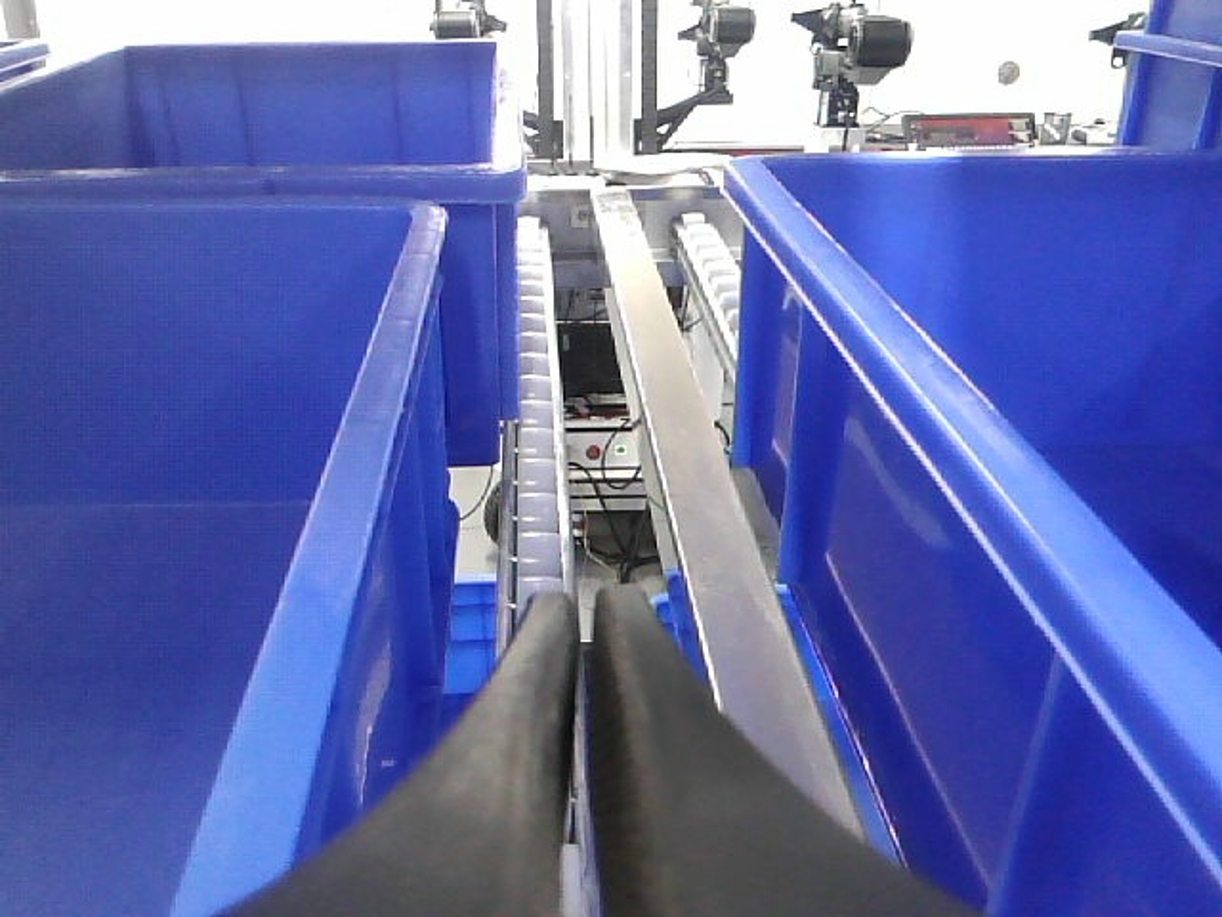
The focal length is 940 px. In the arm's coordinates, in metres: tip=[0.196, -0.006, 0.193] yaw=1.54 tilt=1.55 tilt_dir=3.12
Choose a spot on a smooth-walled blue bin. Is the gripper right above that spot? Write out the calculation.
Smooth-walled blue bin: pixel (978, 438)
Where the gripper would land: (592, 859)
Gap right in the picture ≈ 0.091 m
Gap up in the picture ≈ 0.101 m
Picture right, in the arm's axes = (cos(yaw), sin(yaw)) = (cos(1.54), sin(1.54)) = (0.031, 1.000)
Picture up, in the arm's axes = (-sin(yaw), cos(yaw)) = (-1.000, 0.031)
Move = gap right × picture right + gap up × picture up = 0.091 × (0.031, 1.000) + 0.101 × (-1.000, 0.031) = (-0.098, 0.094) m
Target = tip + move = (0.196, -0.006) + (-0.098, 0.094) = (0.098, 0.088) m
Distance to move = √((-0.098)² + 0.094²) = 0.136 m
Lined up (within 0.02 m)? 0.136 ≥ 0.02, so no
